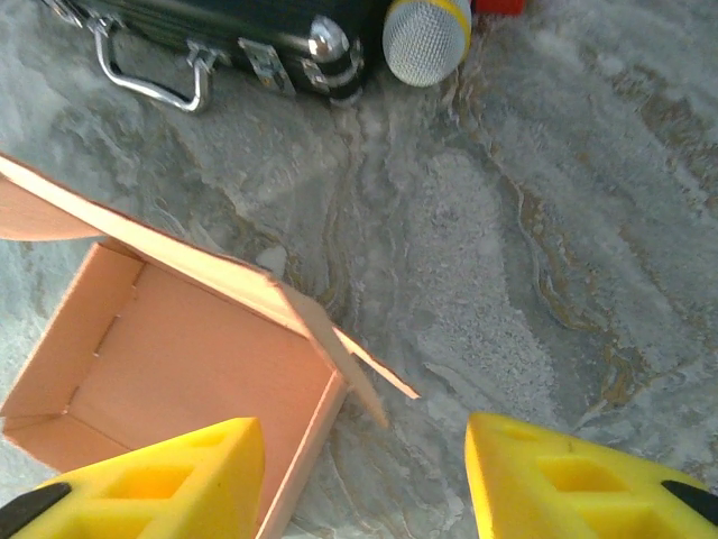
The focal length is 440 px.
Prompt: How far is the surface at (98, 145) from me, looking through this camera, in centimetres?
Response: 32.1 cm

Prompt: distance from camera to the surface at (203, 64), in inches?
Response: 11.1 in

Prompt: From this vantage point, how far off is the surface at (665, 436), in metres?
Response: 0.206 m

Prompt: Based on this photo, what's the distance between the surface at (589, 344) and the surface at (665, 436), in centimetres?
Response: 5.2 cm

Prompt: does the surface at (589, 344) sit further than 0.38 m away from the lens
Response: no

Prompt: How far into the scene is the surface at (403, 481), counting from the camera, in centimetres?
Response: 22.3 cm

